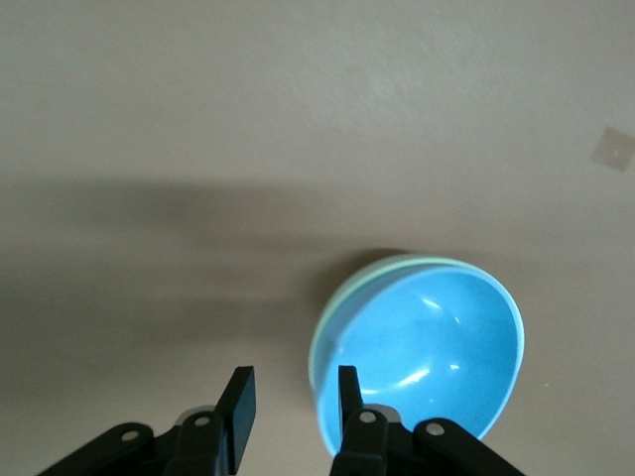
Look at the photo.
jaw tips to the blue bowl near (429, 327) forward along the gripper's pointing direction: 10.0 centimeters
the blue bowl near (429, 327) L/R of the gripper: Right
